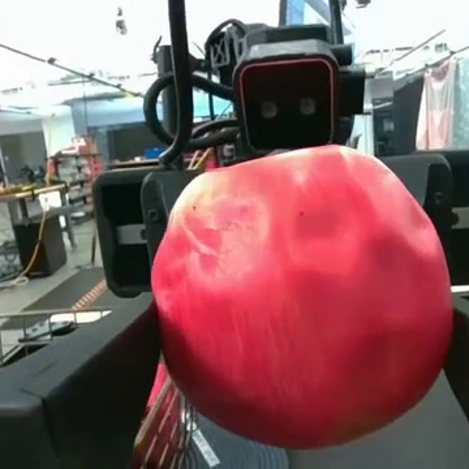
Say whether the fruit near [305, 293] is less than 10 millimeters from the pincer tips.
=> no
